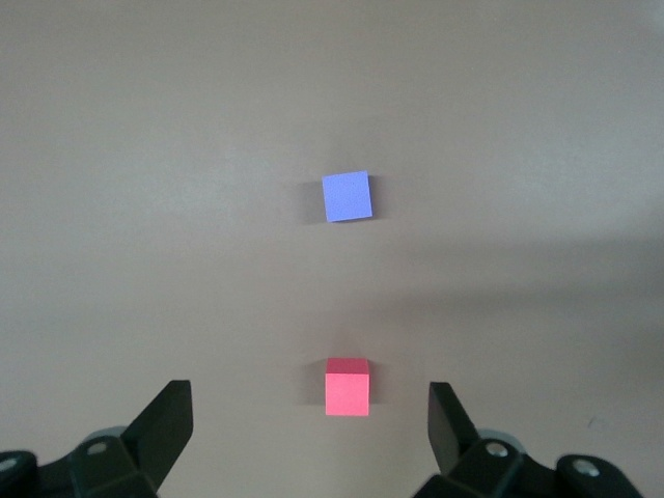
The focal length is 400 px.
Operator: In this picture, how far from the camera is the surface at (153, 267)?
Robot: Roughly 60.3 centimetres.
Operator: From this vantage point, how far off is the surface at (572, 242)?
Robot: 58.7 centimetres, roughly.
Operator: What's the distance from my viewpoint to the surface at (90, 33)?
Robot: Somewhere near 57.0 centimetres.
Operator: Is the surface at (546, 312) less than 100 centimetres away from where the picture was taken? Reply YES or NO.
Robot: YES
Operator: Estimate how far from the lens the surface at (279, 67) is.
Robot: Around 57.0 centimetres.
